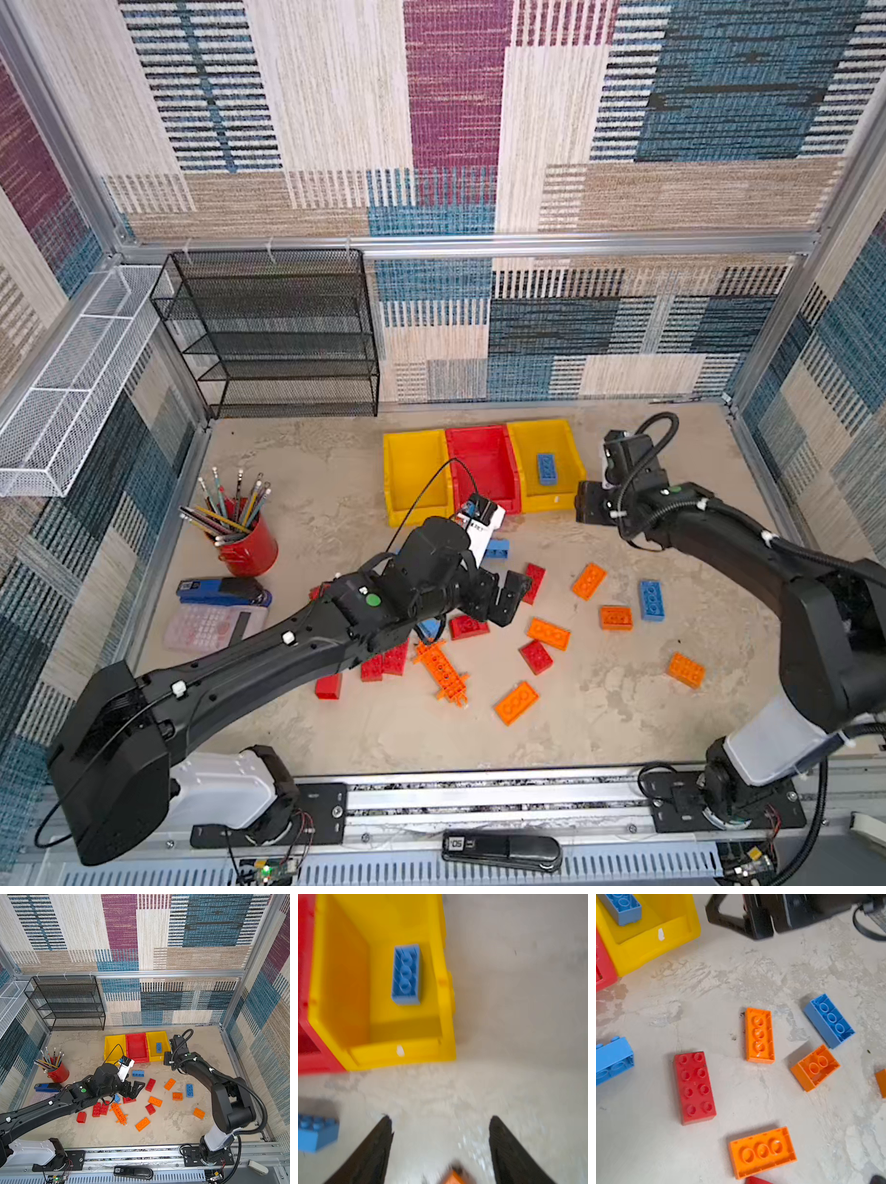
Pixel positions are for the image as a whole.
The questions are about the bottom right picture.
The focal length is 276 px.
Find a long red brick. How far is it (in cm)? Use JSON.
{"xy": [694, 1087], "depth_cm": 27.1}
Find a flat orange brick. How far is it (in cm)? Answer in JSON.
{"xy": [762, 1151], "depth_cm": 27.2}
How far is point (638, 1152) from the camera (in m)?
0.249
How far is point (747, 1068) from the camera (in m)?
0.315
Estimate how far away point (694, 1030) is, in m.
0.316
